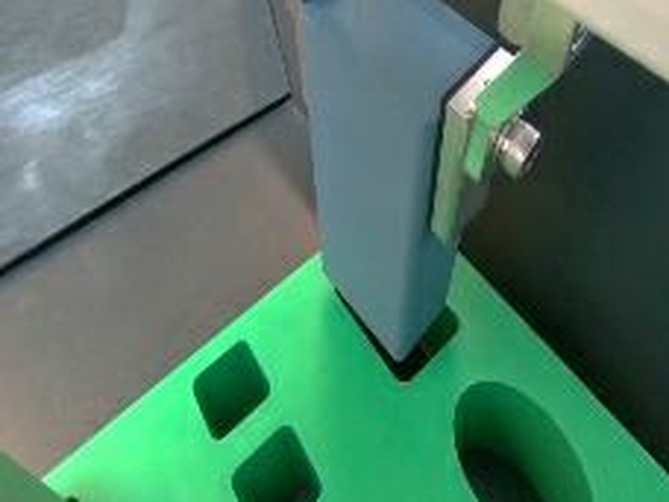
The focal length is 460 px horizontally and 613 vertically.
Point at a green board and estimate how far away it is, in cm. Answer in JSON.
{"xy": [280, 465], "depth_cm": 19.5}
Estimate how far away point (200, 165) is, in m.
0.35
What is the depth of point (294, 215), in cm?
31.1
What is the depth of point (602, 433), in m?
0.17
